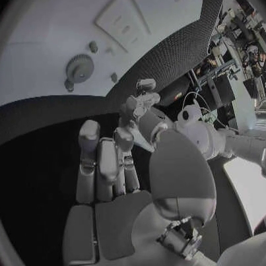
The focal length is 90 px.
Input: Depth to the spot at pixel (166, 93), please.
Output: ~51.2 inches.
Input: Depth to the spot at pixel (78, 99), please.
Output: ~9.9 inches.
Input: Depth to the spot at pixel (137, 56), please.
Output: ~9.1 inches.
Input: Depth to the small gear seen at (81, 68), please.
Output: ~5.8 inches.
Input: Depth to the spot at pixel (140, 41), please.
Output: ~7.0 inches.
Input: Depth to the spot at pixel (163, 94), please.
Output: ~51.9 inches.
